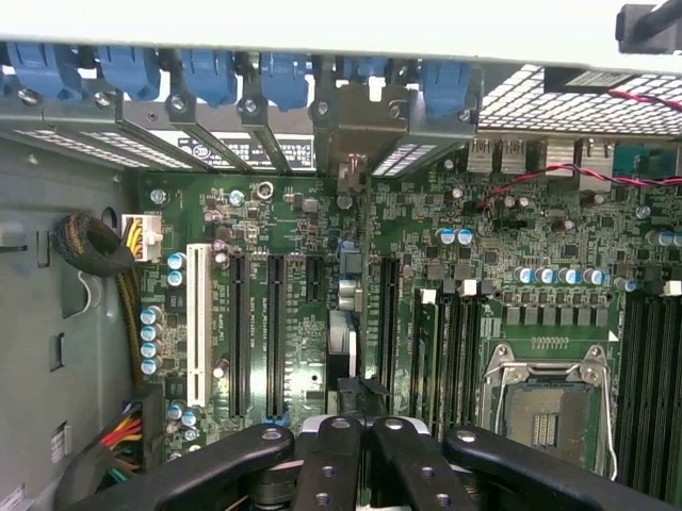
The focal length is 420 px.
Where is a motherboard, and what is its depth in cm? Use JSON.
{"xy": [486, 314], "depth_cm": 23.7}
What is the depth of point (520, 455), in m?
0.088
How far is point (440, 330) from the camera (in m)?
0.235
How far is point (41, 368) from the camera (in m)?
0.160
